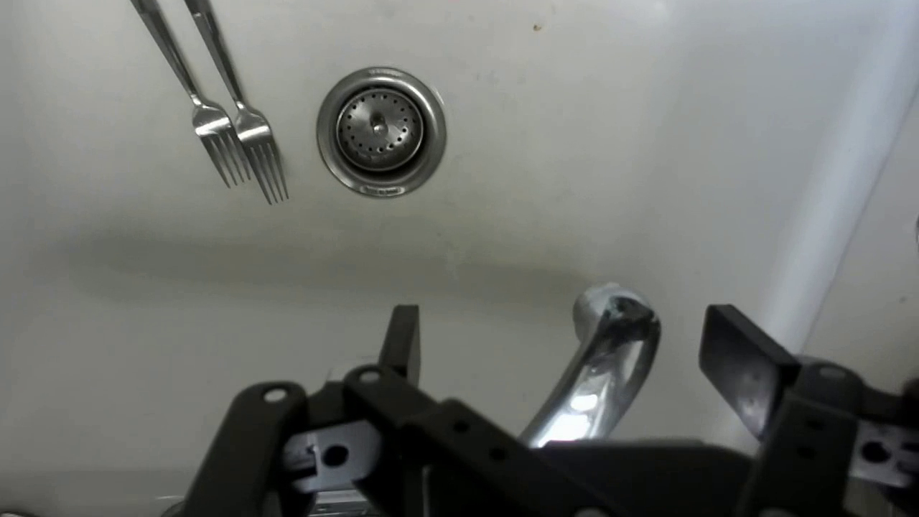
**Question:** Width of the drain at x=381, y=126 please.
A) 11.6 cm
B) 6.9 cm
**Answer:** A

**Question:** What is the distance between the camera and the drain at x=381, y=126?
A) 219.6 cm
B) 103.5 cm
C) 48.8 cm
**Answer:** C

